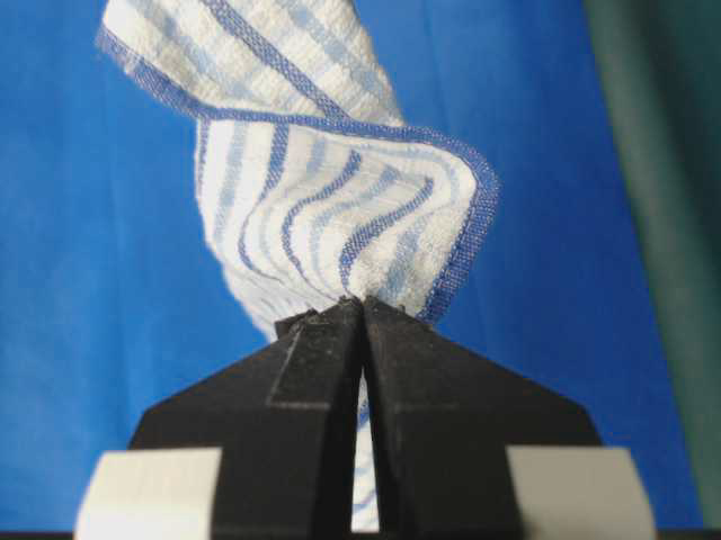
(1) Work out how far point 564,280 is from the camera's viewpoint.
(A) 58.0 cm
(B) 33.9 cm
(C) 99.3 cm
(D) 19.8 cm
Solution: A
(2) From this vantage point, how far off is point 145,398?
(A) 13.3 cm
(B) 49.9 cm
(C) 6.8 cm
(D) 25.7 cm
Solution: B
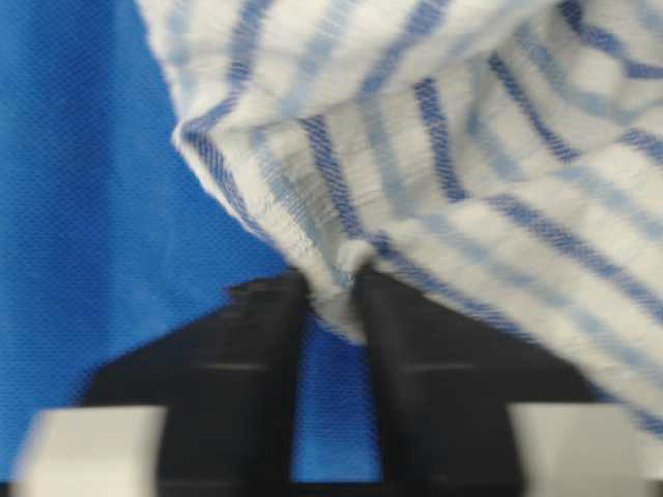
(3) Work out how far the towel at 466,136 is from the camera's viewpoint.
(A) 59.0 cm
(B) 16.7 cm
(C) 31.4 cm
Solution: B
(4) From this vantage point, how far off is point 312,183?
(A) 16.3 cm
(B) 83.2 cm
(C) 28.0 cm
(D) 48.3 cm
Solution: A
